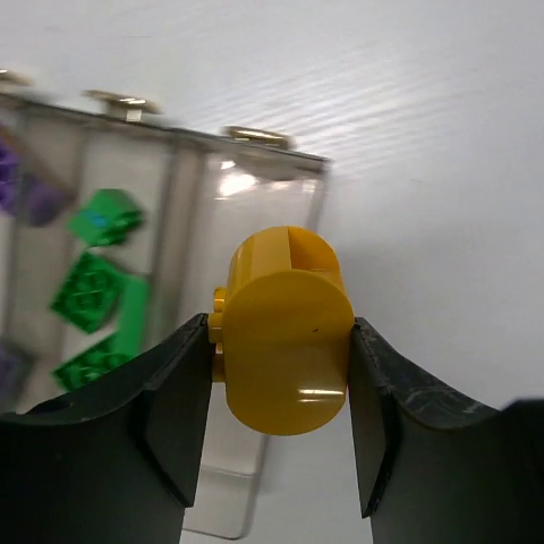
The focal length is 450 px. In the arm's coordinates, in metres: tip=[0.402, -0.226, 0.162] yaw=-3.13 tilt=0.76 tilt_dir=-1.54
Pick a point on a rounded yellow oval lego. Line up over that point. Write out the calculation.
Rounded yellow oval lego: at (285, 320)
Going straight down, the gripper lands at: (281, 326)
Gap right in the picture ~ 0.002 m
Gap up in the picture ~ 0.006 m
Picture right, in the arm's axes = (cos(yaw), sin(yaw)) = (cos(-3.13), sin(-3.13)) = (-1.000, -0.012)
Picture up, in the arm's axes = (-sin(yaw), cos(yaw)) = (0.012, -1.000)
Move = gap right * picture right + gap up * picture up = 0.002 * (-1.000, -0.012) + 0.006 * (0.012, -1.000) = (-0.002, -0.006) m
Goal = tip + move = (0.402, -0.226) + (-0.002, -0.006) = (0.400, -0.232) m
Length of the move = sqrt((-0.002)**2 + (-0.006)**2) = 0.006 m
Lined up already (within 0.02 m)? 0.006 < 0.02, so yes
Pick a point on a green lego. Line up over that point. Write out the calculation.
Green lego: at (103, 223)
Going straight down, the gripper lands at: (281, 326)
Gap right in the picture ~ -0.113 m
Gap up in the picture ~ 0.034 m
Picture right, in the arm's axes = (cos(yaw), sin(yaw)) = (cos(-3.13), sin(-3.13)) = (-1.000, -0.012)
Picture up, in the arm's axes = (-sin(yaw), cos(yaw)) = (0.012, -1.000)
Move = gap right * picture right + gap up * picture up = -0.113 * (-1.000, -0.012) + 0.034 * (0.012, -1.000) = (0.113, -0.033) m
Goal = tip + move = (0.402, -0.226) + (0.113, -0.033) = (0.515, -0.259) m
Length of the move = sqrt(0.113**2 + (-0.033)**2) = 0.118 m
Lined up already (within 0.02 m)? 0.118 >= 0.02, so no
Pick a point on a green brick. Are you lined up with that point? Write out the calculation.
Green brick: at (98, 359)
Going straight down, the gripper lands at: (281, 326)
Gap right in the picture ~ -0.132 m
Gap up in the picture ~ -0.054 m
Picture right, in the arm's axes = (cos(yaw), sin(yaw)) = (cos(-3.13), sin(-3.13)) = (-1.000, -0.012)
Picture up, in the arm's axes = (-sin(yaw), cos(yaw)) = (0.012, -1.000)
Move = gap right * picture right + gap up * picture up = -0.132 * (-1.000, -0.012) + (-0.054) * (0.012, -1.000) = (0.131, 0.056) m
Goal = tip + move = (0.402, -0.226) + (0.131, 0.056) = (0.533, -0.170) m
Length of the move = sqrt(0.131**2 + 0.056**2) = 0.142 m
Lined up (within 0.02 m)? 0.142 >= 0.02, so no
